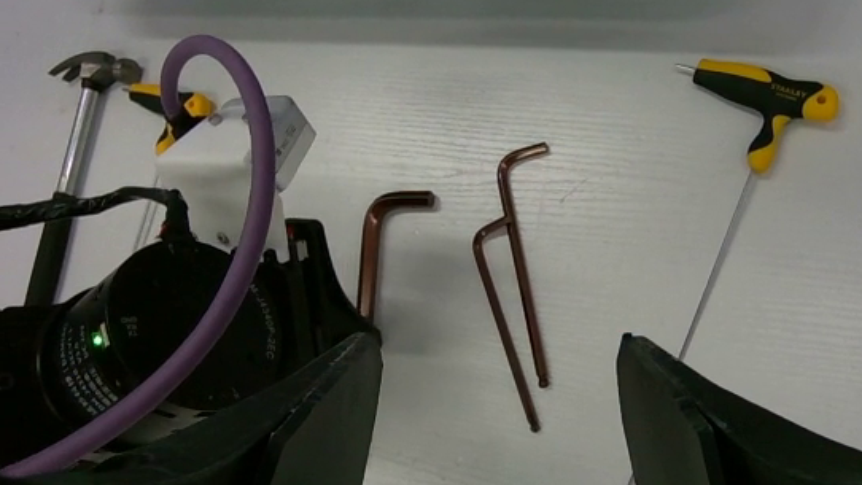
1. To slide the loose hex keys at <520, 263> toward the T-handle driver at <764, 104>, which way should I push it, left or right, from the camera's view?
right
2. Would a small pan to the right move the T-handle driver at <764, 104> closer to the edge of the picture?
no
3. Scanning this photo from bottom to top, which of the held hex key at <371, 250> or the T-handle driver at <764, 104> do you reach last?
the T-handle driver
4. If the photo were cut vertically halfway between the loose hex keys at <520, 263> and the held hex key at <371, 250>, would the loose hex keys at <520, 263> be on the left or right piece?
right
